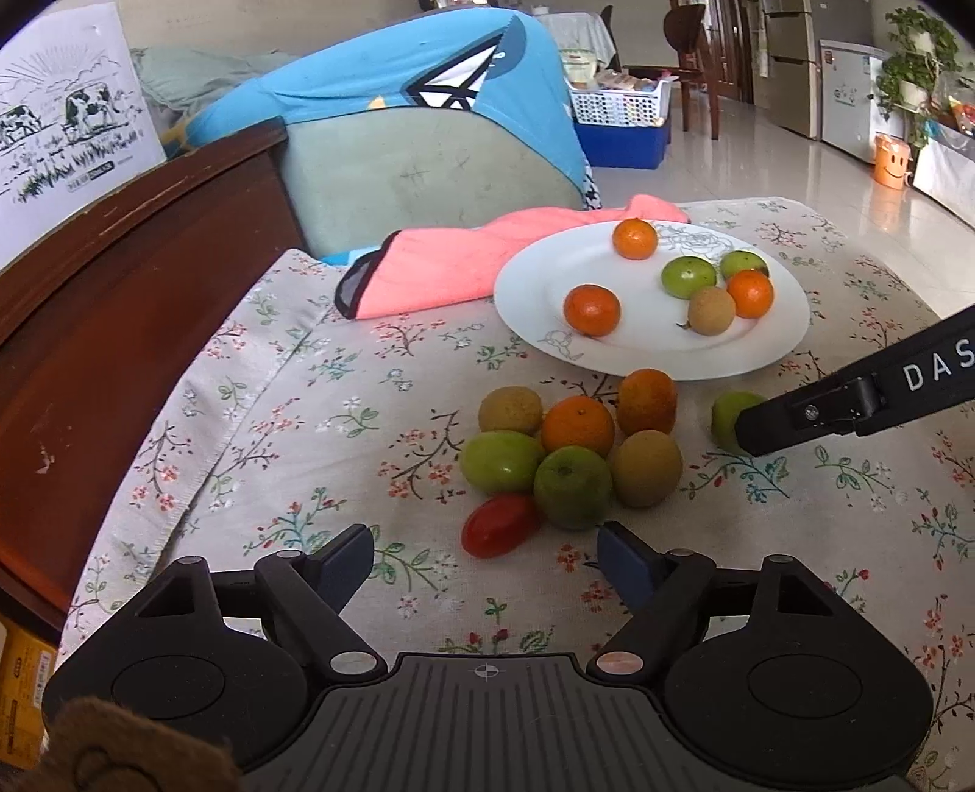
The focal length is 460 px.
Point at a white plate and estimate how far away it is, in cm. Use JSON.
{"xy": [774, 342], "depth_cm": 20.8}
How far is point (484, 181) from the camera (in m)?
0.424
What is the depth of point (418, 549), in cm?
17.8
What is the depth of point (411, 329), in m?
0.305
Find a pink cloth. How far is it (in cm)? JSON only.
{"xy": [464, 262], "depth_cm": 32.2}
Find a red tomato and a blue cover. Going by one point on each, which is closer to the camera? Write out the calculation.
Red tomato: at (500, 533), depth ≈ 16.3 cm
Blue cover: at (371, 67), depth ≈ 33.6 cm
Compare the depths: 16.3 < 33.6
Closer: red tomato
